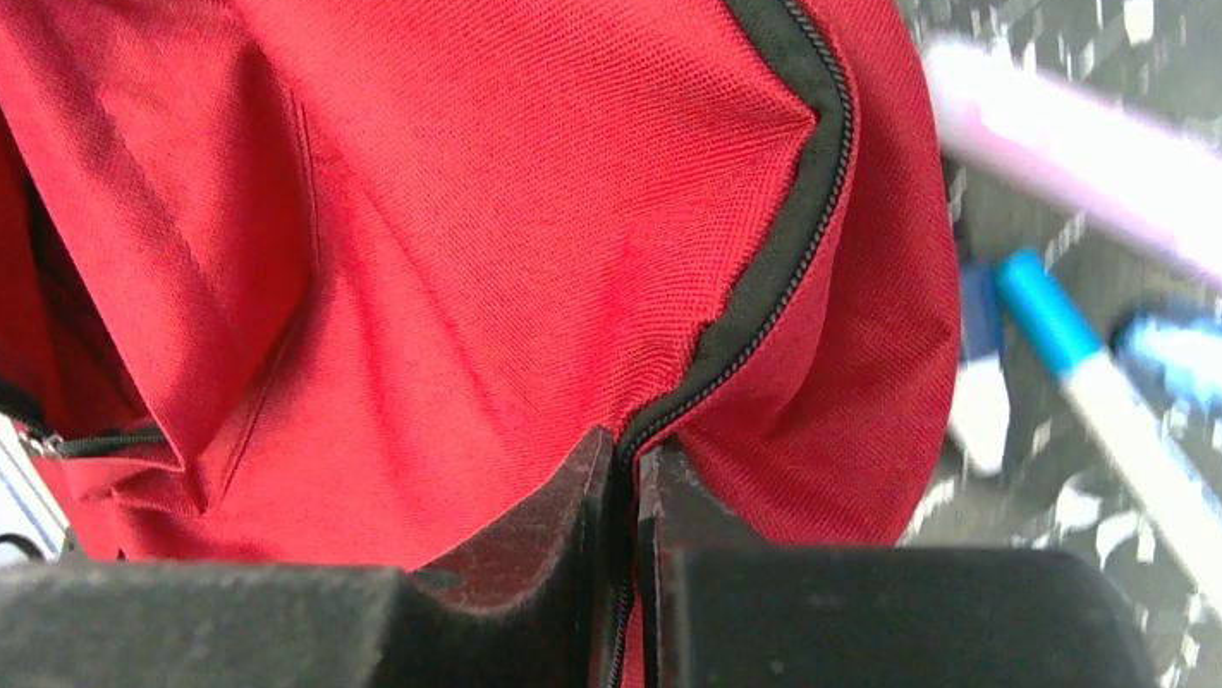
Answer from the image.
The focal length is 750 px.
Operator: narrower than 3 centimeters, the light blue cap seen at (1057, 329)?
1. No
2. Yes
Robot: 2
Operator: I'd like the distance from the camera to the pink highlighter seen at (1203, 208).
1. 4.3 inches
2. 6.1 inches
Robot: 2
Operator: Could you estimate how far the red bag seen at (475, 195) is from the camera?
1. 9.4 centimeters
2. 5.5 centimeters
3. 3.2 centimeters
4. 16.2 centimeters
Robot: 4
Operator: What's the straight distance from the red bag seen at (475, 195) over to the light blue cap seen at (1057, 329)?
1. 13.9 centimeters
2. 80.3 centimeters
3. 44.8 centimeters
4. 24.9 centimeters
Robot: 1
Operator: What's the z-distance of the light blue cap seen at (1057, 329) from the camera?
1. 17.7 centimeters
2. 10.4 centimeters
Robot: 1
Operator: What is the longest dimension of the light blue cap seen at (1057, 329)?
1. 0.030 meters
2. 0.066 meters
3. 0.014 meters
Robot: 1
